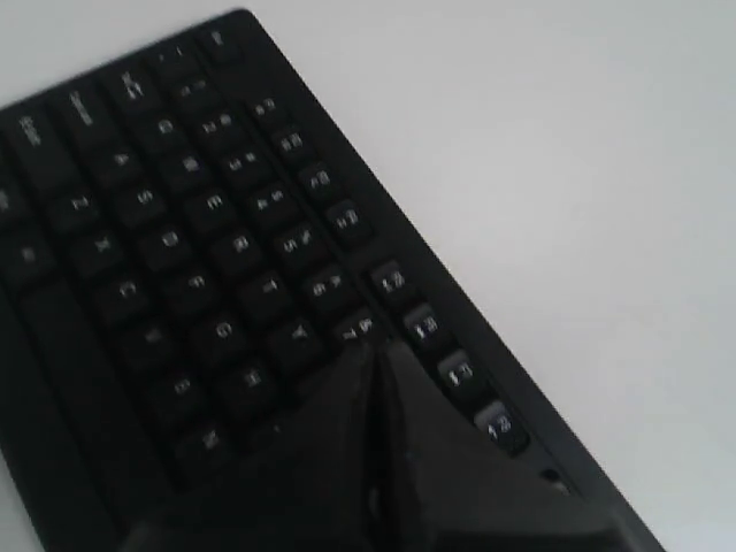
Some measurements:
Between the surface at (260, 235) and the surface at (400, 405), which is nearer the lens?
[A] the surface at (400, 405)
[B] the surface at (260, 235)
[A]

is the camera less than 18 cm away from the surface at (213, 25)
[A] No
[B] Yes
[A]

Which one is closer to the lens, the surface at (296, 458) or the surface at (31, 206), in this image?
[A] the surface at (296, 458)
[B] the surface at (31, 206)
[A]

